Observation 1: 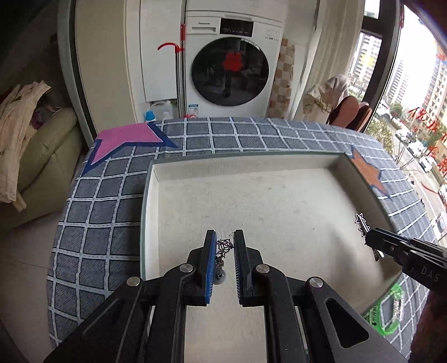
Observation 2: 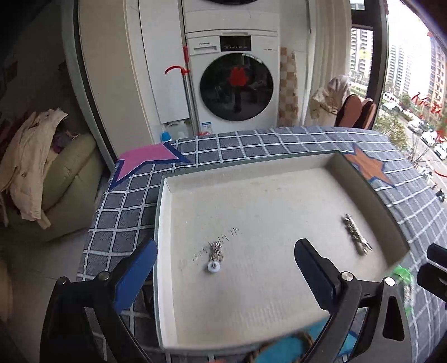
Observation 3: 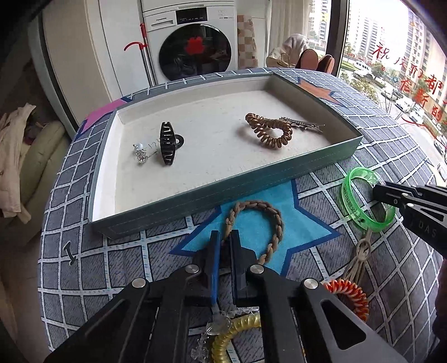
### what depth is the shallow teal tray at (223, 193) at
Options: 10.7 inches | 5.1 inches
5.1 inches

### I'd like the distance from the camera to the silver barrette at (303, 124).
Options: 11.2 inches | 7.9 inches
7.9 inches

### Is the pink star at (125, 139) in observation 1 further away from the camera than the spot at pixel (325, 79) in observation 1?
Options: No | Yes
No

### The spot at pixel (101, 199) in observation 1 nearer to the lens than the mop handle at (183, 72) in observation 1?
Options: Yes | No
Yes

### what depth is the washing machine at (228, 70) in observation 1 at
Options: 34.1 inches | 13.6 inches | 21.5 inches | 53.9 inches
34.1 inches

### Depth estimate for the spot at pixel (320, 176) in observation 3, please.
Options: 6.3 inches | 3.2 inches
6.3 inches

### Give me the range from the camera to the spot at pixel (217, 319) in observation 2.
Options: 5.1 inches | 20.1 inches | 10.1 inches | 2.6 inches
5.1 inches

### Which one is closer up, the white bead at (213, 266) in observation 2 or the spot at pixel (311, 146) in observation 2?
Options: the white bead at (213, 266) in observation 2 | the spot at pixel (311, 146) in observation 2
the white bead at (213, 266) in observation 2

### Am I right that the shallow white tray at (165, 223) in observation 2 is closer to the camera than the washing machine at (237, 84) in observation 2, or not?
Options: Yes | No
Yes

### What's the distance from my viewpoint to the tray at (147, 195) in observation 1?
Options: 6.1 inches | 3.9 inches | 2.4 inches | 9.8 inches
6.1 inches

